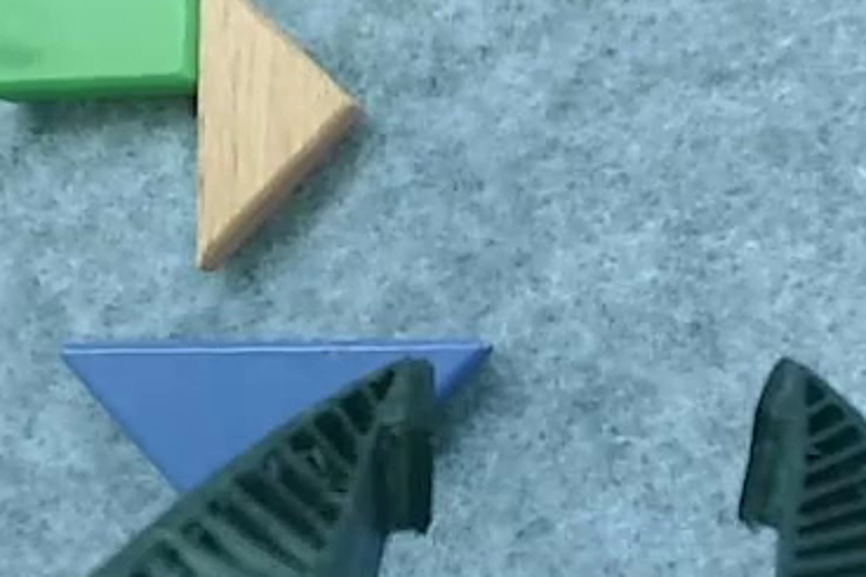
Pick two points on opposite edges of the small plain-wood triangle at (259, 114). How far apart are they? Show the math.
Physical span ≈ 2.5 cm
Endpoints: (198, 114), (361, 114)
Span in pixels = 361 - 198 = 163 px
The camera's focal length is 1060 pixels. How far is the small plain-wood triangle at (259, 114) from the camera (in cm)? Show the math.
Distance = focal length * physical span / span in pixels = 1060 * 2.5 / 163 = 16.3 cm
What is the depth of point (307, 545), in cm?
9.6
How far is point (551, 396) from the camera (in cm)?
15.9
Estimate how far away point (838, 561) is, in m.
0.088
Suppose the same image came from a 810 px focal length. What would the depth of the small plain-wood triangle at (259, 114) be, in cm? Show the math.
Distance = focal length * physical span / span in pixels = 810 * 2.5 / 163 = 12.4 cm
